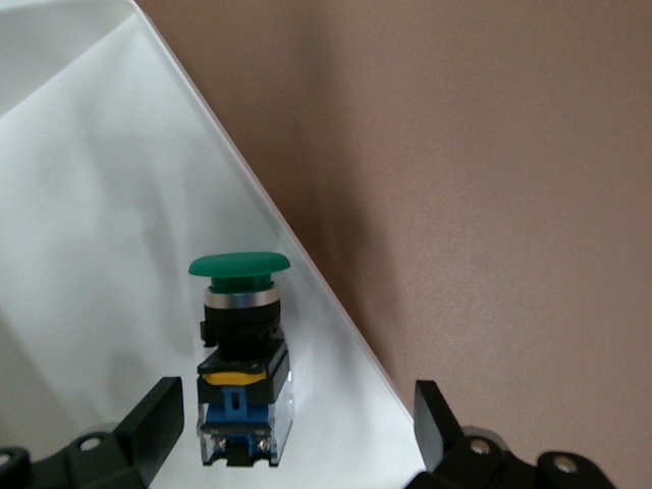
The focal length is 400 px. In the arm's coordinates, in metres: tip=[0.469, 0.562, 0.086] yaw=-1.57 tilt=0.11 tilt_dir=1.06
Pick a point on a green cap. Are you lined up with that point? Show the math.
Green cap: pixel (234, 272)
Going straight down, the gripper lands at: (309, 371)
Error right in the picture ≈ -0.023 m
Error up in the picture ≈ 0.051 m
Picture right, in the arm's axes = (cos(yaw), sin(yaw)) = (cos(-1.57), sin(-1.57)) = (0.001, -1.000)
Picture up, in the arm's axes = (-sin(yaw), cos(yaw)) = (1.000, 0.001)
Move = error right × picture right + error up × picture up = -0.023 × (0.001, -1.000) + 0.051 × (1.000, 0.001) = (0.051, 0.023) m
Goal = tip + move = (0.469, 0.562) + (0.051, 0.023) = (0.520, 0.585) m
Distance to move = √(0.051² + 0.023²) = 0.056 m
Lined up (within 0.02 m)? 0.056 ≥ 0.02, so no
